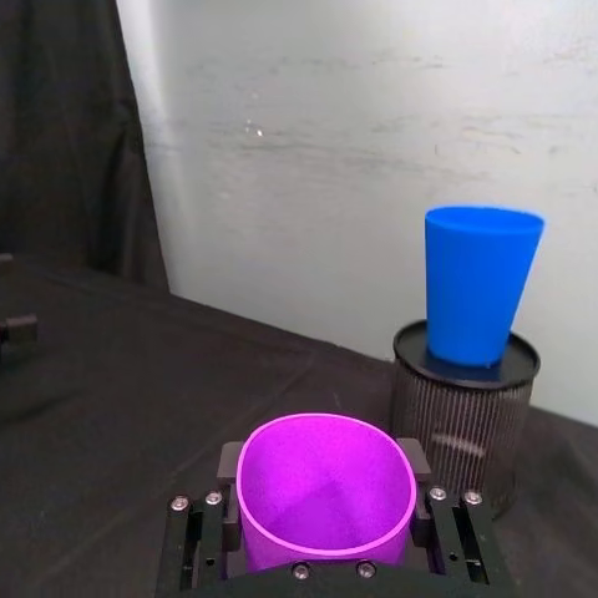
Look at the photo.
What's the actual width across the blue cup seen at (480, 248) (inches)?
The blue cup seen at (480, 248): about 1.9 inches.
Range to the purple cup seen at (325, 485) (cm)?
The camera is 16.7 centimetres from the purple cup seen at (325, 485).
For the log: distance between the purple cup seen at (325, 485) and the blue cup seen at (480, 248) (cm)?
14.3 centimetres or so.
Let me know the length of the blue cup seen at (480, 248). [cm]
It measures roughly 9.4 centimetres.
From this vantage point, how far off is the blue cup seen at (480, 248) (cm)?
Its depth is about 24.3 centimetres.
